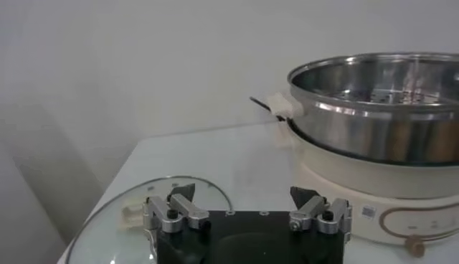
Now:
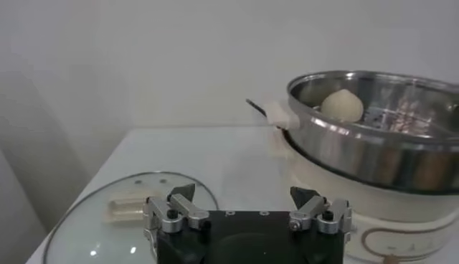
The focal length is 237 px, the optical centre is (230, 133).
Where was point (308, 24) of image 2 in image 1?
[303, 15]
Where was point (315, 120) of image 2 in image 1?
[320, 105]
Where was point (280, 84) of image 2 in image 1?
[282, 78]
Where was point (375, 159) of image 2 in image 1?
[384, 136]
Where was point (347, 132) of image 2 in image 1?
[353, 112]
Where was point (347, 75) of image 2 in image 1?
[348, 60]
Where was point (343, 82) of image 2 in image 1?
[344, 68]
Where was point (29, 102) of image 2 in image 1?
[39, 123]
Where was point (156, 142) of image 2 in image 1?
[165, 148]
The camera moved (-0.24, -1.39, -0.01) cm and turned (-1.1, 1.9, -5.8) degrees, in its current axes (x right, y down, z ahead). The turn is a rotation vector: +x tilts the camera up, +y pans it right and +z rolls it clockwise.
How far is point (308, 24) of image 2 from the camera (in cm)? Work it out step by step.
In image 1: (303, 15)
Lens distortion: small
With the camera's turn undone = (303, 15) rotated by (1.1, -1.9, 5.8) degrees = (307, 18)
Parallax in y = 18 − 24 = -6 px, too small to triangulate
Estimated depth ≈ 61.0 cm
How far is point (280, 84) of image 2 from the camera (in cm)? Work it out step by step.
In image 1: (282, 78)
Lens distortion: small
With the camera's turn undone = (282, 78) rotated by (1.1, -1.9, 5.8) degrees = (280, 79)
Parallax in y = 79 − 84 = -5 px, too small to triangulate
Estimated depth ≈ 68.8 cm
